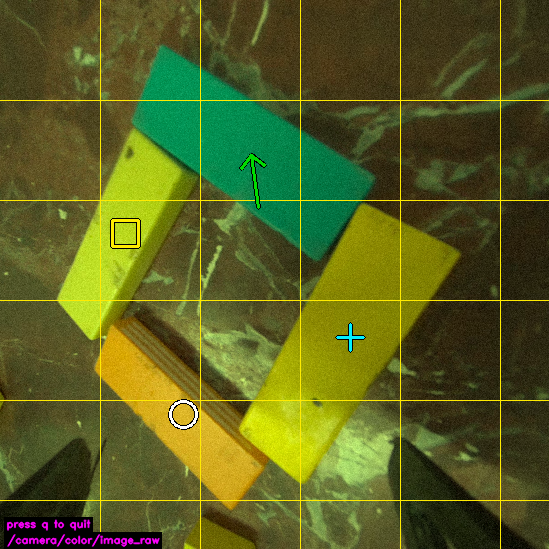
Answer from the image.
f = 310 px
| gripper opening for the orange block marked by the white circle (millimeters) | 32 |
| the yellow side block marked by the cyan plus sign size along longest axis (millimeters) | 90 |
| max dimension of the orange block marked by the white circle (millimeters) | 87 |
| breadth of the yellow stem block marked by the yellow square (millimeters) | 32 |
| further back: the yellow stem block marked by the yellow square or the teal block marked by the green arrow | yellow stem block |
